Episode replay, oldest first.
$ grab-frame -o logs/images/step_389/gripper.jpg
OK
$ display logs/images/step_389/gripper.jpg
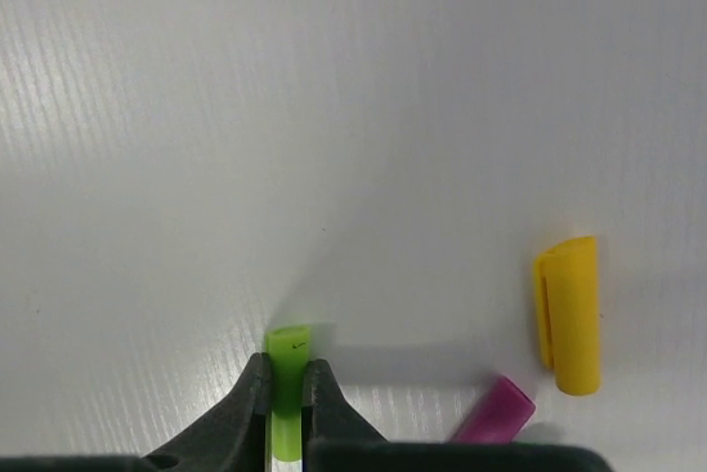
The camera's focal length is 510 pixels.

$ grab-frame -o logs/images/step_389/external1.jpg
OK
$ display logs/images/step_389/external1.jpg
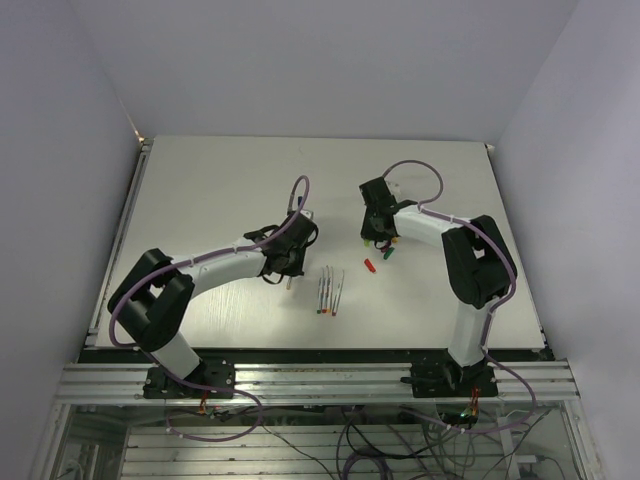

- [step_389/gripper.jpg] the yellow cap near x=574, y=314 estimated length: 4 cm
